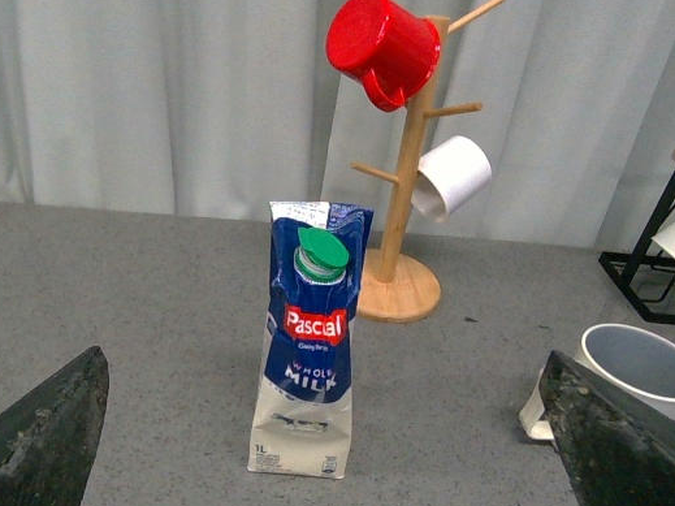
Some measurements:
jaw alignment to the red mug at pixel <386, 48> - 0.08 meters to the right, 0.02 meters up
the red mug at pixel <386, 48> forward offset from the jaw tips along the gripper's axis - 0.36 meters
